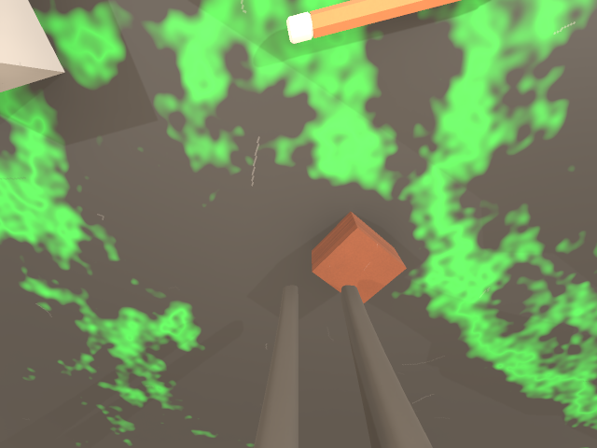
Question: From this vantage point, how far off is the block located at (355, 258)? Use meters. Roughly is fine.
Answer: 0.12

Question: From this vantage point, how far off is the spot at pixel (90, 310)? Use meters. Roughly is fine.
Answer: 0.16

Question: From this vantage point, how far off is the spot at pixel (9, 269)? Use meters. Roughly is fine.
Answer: 0.15

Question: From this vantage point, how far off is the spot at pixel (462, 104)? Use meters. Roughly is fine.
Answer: 0.11

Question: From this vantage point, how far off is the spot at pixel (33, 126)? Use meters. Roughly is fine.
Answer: 0.12

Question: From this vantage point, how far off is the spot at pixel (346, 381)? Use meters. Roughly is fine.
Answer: 0.18

